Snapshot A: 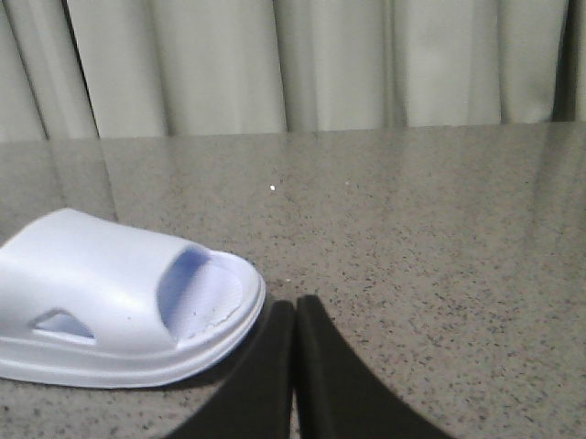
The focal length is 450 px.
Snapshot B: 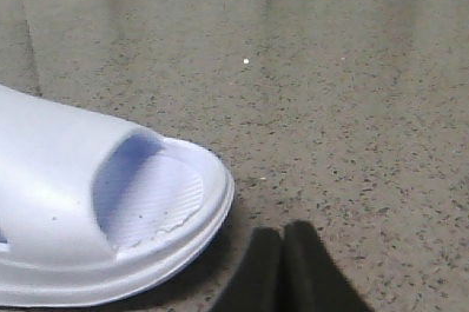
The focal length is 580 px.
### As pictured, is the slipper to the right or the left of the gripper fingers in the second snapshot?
left

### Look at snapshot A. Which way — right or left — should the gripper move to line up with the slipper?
left

